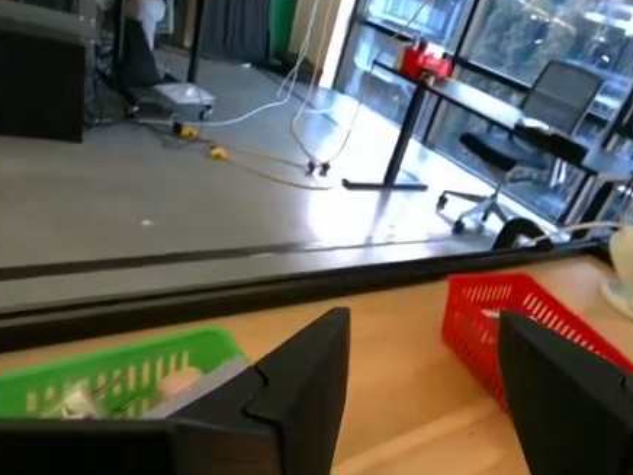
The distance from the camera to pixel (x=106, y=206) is 2.11 m.
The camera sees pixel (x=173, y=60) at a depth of 3.84 m.
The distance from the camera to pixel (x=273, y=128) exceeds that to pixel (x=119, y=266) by 1.86 m.
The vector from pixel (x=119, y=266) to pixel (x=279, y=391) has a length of 1.83 m.
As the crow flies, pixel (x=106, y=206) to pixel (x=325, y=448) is 2.21 m.
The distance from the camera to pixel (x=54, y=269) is 1.67 m.
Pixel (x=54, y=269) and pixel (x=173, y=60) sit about 2.63 m from each other.
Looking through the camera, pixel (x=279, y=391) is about 0.07 m away.
